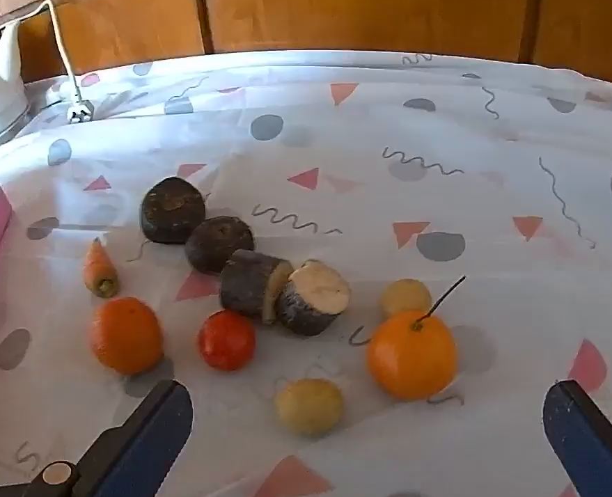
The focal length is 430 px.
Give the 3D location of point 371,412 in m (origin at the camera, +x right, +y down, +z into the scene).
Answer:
(0.028, 0.075, 0.184)

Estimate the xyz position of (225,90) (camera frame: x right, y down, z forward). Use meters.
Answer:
(-0.080, -0.151, 0.389)

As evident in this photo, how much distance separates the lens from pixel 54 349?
222 millimetres

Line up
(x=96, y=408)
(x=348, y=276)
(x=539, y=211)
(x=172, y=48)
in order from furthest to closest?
(x=172, y=48), (x=539, y=211), (x=348, y=276), (x=96, y=408)

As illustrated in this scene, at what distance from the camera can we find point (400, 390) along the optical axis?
0.18 m

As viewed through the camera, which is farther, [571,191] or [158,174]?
[158,174]

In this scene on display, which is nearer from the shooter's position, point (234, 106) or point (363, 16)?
point (234, 106)

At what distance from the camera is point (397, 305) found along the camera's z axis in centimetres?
20.9

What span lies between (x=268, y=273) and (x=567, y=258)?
18.9cm

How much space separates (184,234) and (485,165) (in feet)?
0.76

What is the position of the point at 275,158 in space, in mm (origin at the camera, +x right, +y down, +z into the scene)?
(-26, -75, 352)

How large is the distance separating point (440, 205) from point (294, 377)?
0.16 metres

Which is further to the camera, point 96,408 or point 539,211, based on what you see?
point 539,211

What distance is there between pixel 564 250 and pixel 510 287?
5.8 cm

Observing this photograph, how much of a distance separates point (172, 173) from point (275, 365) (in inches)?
8.30

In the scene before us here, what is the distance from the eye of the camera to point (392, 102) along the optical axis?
36.4 centimetres

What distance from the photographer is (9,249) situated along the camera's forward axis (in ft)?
0.96

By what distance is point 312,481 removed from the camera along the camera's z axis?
0.528ft

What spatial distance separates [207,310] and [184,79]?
13.87 inches

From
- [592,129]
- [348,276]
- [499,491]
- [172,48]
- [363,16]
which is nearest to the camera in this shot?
[499,491]

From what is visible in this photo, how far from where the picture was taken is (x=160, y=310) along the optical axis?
0.789 feet

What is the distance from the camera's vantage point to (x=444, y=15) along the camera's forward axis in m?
0.41

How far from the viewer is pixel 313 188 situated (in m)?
0.32
